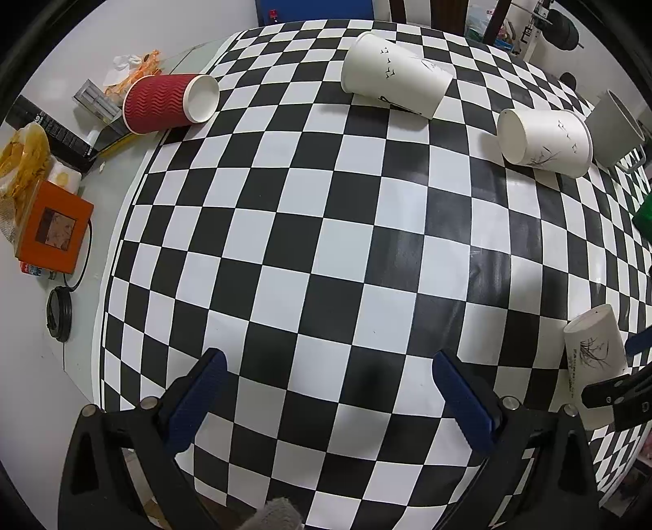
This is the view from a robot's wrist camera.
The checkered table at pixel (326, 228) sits 189mm from the camera.
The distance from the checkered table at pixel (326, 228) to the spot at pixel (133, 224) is 231mm.
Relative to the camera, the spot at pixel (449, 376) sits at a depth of 93mm.
